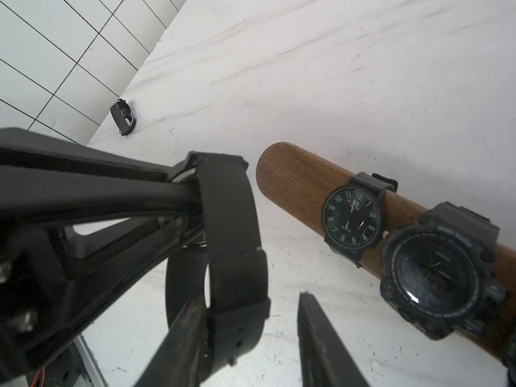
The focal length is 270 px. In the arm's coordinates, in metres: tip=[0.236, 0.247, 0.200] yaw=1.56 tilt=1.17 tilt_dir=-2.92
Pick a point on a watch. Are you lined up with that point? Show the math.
Watch: at (441, 288)
Spot straight below the gripper: (252, 310)
Gap right in the image ≈ 0.064 m
Gap up in the image ≈ 0.018 m
Image right, in the arm's axes = (cos(yaw), sin(yaw)) = (cos(1.56), sin(1.56)) = (0.011, 1.000)
Image up, in the arm's axes = (-sin(yaw), cos(yaw)) = (-1.000, 0.011)
Move = gap right · image right + gap up · image up = 0.064 · (0.011, 1.000) + 0.018 · (-1.000, 0.011) = (-0.017, 0.064) m
Goal = tip + move = (0.236, 0.247) + (-0.017, 0.064) = (0.219, 0.311) m
Length of the move = √((-0.017)² + 0.064²) = 0.066 m
Lined up (within 0.02 m)? 0.066 ≥ 0.02, so no
